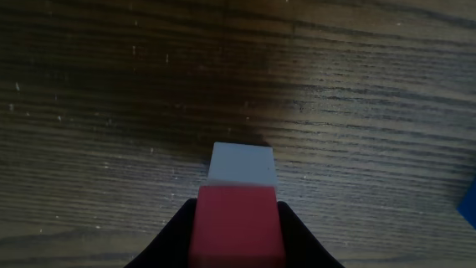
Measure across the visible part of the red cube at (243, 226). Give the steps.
Real size ≈ 2.5 cm
Opposite edges: (193, 226), (279, 226)
Size in the image = 279 - 193 = 86 px
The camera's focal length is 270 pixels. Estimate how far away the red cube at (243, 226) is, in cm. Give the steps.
Distance = focal length × real size / size in the image = 270 × 2.5 / 86 = 7.8 cm
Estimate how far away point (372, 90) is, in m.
0.109
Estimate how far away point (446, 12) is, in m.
0.096
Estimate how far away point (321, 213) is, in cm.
13.7
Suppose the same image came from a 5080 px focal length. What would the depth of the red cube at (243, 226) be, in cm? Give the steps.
Distance = focal length × real size / size in the image = 5080 × 2.5 / 86 = 147.7 cm
